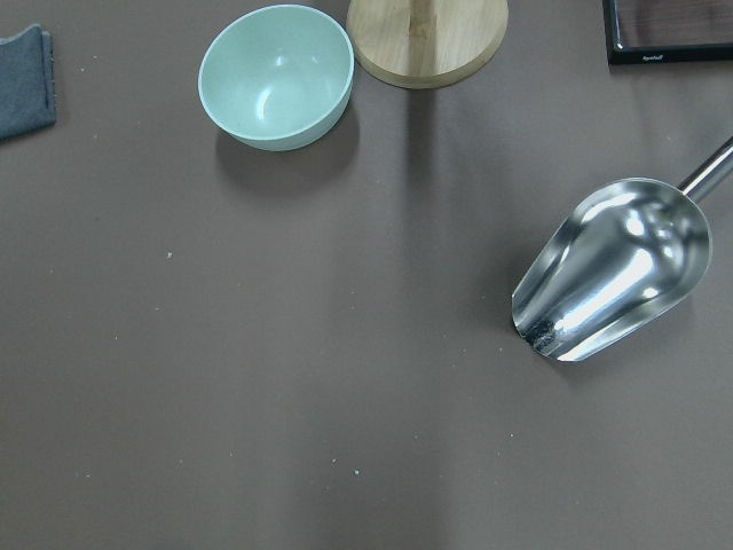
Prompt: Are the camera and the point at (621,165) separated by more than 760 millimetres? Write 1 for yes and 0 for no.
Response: 0

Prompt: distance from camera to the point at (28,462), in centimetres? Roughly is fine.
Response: That's 44 centimetres.

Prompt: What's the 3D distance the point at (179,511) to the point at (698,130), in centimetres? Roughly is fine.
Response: About 52 centimetres.

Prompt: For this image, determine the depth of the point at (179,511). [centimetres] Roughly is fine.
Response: Estimated at 41 centimetres.

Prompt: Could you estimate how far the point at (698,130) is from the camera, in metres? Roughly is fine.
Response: 0.43 metres or so.

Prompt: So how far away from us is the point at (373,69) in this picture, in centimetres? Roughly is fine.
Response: 49 centimetres.

